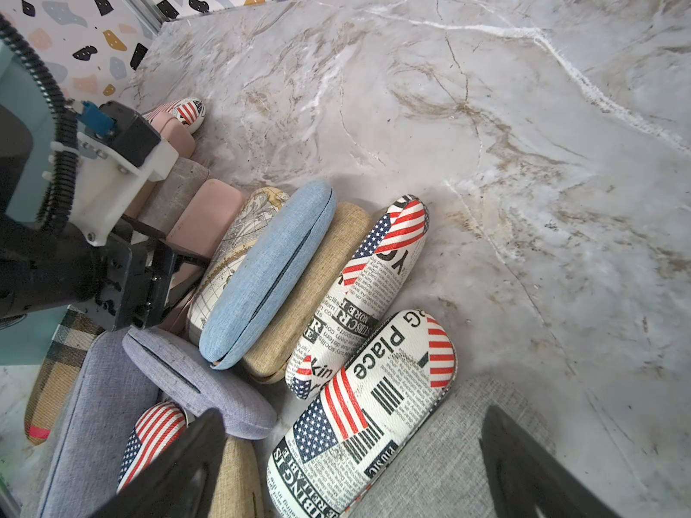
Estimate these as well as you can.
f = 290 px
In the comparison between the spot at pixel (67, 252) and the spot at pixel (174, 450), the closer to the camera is the spot at pixel (174, 450).
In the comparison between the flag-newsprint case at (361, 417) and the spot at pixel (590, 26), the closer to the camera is the flag-newsprint case at (361, 417).
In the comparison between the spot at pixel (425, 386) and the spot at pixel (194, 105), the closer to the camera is the spot at pixel (425, 386).
